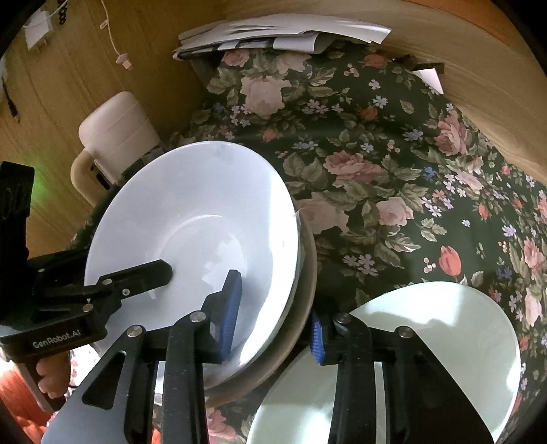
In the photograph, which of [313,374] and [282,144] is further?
[282,144]

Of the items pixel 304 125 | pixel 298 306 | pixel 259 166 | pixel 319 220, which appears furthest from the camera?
pixel 304 125

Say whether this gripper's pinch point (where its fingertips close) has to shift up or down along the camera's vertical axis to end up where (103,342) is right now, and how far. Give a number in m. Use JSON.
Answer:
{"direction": "down", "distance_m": 0.032}

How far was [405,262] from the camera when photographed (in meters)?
0.14

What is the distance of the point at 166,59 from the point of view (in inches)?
8.26

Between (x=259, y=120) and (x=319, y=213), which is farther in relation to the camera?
(x=259, y=120)

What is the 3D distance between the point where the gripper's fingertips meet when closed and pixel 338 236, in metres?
0.07

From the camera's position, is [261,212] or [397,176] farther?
[397,176]

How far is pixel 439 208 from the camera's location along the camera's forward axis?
0.500ft

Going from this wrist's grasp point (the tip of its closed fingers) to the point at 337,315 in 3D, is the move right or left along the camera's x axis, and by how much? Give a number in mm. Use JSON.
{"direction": "right", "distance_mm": 27}

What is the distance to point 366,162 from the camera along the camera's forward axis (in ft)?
0.66

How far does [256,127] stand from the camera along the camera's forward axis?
245 mm

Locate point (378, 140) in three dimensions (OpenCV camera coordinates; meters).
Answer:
(0.131, -0.102, 0.211)

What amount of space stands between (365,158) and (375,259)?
0.12 meters

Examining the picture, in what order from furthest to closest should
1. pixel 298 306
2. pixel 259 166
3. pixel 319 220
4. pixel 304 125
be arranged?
pixel 304 125
pixel 319 220
pixel 259 166
pixel 298 306

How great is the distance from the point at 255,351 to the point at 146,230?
12.6cm

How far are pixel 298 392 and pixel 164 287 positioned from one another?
11.2 cm

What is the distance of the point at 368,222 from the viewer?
16.5cm

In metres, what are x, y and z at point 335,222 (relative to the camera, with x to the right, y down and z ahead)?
(0.057, -0.004, 0.171)

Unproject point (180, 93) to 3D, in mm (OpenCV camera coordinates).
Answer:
(-133, -204, 258)

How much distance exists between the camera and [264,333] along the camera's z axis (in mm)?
70

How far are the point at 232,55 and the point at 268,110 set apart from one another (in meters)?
0.08

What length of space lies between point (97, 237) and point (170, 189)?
6.8 centimetres

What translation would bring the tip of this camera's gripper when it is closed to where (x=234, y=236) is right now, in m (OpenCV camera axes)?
(-0.023, -0.030, 0.008)

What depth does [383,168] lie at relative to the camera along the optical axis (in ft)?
0.63

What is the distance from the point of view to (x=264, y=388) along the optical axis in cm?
10.5

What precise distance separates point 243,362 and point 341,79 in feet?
0.76
